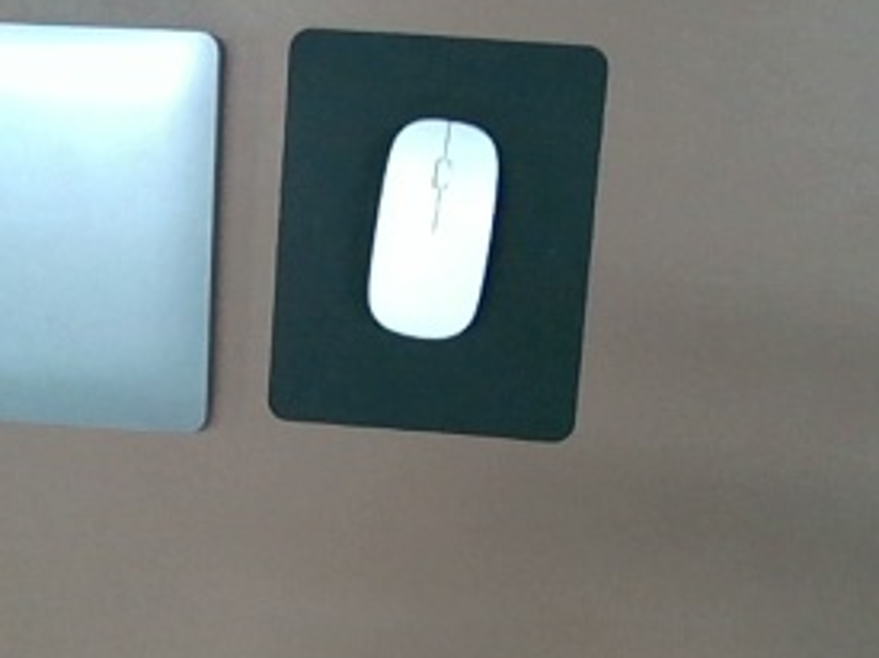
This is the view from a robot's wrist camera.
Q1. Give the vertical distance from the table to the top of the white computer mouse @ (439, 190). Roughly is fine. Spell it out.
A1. two centimetres

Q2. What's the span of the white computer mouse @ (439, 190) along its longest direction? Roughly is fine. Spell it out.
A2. eleven centimetres

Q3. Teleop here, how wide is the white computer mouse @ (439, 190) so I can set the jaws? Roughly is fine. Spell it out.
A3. six centimetres

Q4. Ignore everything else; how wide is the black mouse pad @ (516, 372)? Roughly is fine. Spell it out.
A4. sixteen centimetres

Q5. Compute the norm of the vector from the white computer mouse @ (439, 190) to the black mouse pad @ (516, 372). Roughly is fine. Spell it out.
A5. eleven centimetres

